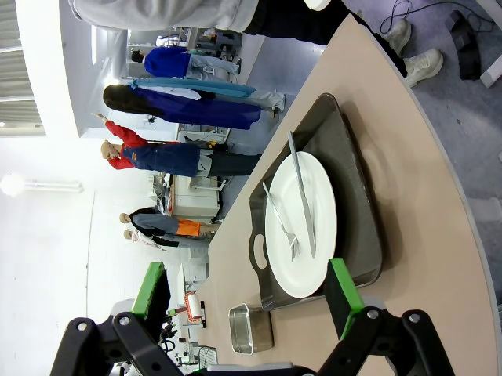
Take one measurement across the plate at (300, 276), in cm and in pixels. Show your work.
True span: about 25.0 cm
Edge pixels: (301, 152), (301, 298)
Apparent span = 298 - 152 = 146 px
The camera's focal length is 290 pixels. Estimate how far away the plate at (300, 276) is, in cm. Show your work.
Distance = focal length * true span / apparent span = 290 * 25.0 / 146 = 49.7 cm
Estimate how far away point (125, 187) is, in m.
5.239
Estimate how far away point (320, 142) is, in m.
0.463
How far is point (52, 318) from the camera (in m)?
3.610
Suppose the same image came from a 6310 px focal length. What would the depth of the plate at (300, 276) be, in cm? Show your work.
Distance = focal length * true span / apparent span = 6310 * 25.0 / 146 = 1080.5 cm
